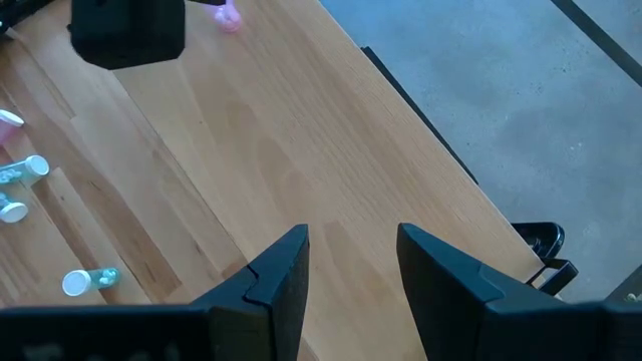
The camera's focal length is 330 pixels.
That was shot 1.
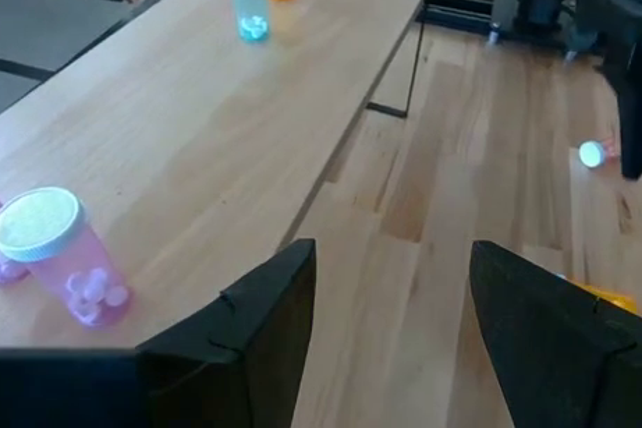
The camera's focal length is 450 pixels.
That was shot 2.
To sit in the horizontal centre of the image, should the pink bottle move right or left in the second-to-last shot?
Right
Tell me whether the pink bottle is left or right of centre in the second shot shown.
Left
